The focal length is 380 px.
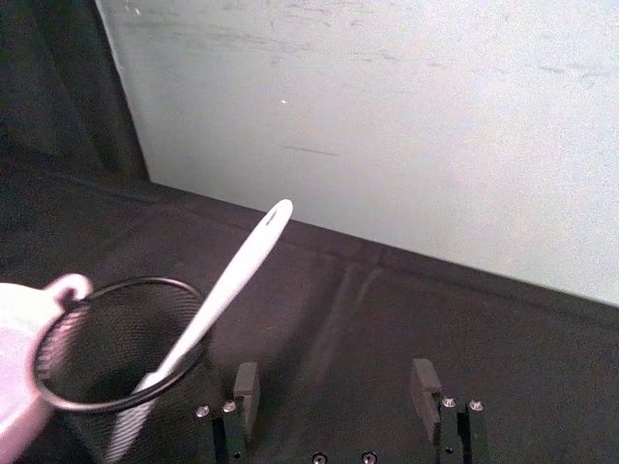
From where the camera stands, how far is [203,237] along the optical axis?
435 mm

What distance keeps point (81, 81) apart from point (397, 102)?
2.197 ft

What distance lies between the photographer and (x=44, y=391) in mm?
170

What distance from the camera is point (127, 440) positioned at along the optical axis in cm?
18.7

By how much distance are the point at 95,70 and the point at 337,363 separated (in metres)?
0.824

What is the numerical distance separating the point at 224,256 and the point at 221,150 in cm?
50.1

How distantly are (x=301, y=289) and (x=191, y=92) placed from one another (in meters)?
0.606

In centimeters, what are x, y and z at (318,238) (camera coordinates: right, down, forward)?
(1.1, 0.6, 42.7)

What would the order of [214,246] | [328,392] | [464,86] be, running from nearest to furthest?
[328,392] < [214,246] < [464,86]

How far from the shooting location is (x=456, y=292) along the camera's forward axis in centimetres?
35.9

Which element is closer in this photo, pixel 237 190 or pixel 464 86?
pixel 464 86

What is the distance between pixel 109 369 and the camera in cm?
23.2

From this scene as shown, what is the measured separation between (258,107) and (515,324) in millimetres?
604

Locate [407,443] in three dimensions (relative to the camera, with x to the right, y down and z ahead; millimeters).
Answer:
(67, 143, 256)

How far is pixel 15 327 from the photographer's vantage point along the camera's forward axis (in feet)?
0.903

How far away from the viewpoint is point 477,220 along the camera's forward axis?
690mm

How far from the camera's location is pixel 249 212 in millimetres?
472

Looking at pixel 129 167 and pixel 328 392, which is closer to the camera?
pixel 328 392

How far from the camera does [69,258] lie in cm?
41.2

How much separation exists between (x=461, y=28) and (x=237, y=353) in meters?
0.530

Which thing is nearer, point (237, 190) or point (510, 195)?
point (510, 195)

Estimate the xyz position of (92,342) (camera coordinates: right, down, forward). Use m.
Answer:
(-0.127, 0.065, 0.222)

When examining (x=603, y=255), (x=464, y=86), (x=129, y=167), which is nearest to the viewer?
(x=464, y=86)
